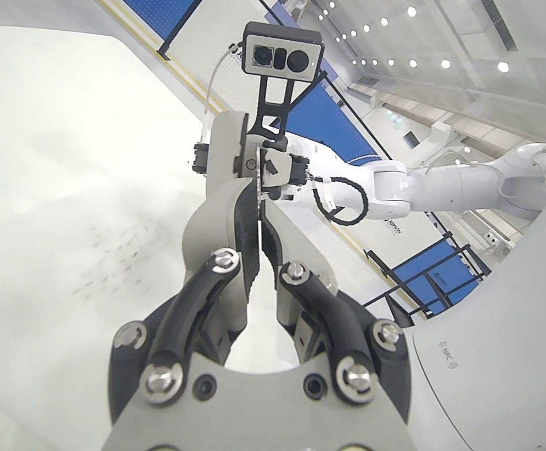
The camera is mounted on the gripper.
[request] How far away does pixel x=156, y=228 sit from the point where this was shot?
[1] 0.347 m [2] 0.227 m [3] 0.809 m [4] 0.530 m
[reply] 1
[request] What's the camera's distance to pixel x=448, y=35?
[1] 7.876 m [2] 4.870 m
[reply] 2
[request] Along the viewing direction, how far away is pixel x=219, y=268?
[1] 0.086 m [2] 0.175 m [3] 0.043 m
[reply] 1
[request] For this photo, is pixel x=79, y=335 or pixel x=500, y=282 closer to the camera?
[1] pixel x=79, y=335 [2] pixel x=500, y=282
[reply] 1
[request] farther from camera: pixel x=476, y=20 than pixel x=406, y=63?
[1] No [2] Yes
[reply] 1
